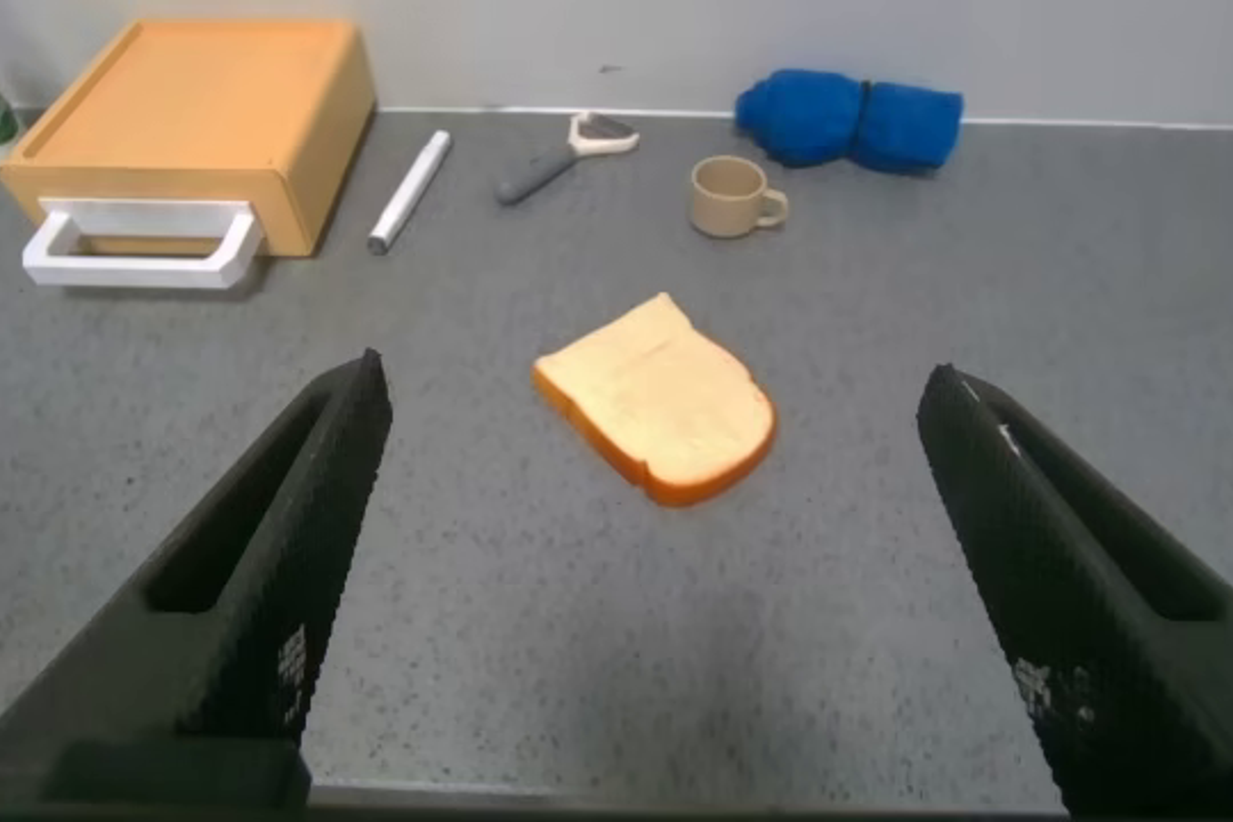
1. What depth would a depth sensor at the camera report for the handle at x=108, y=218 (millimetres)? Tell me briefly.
I'd estimate 514 millimetres.
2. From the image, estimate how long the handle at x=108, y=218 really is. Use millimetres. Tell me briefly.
It's about 152 millimetres long.
